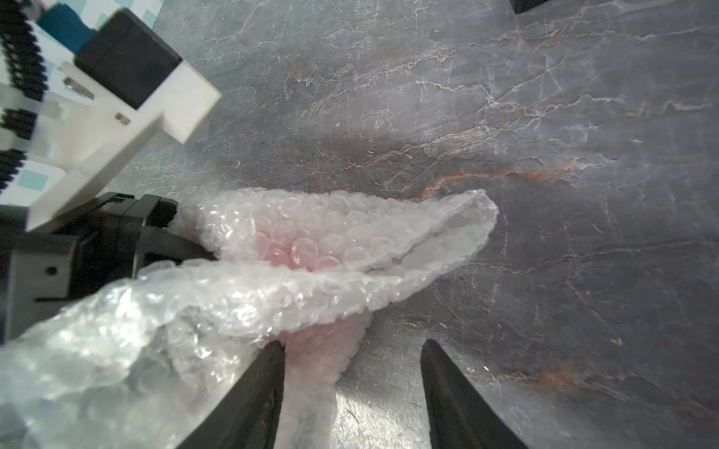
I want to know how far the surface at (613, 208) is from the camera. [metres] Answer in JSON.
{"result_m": 0.129}
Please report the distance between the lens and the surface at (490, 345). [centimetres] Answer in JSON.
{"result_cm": 13.7}
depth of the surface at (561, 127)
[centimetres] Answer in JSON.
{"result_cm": 14.7}
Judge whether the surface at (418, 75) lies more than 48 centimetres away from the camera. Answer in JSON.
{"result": false}
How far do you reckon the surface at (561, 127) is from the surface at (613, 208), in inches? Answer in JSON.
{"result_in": 2.0}
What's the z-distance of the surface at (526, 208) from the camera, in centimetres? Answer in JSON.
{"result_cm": 14.5}
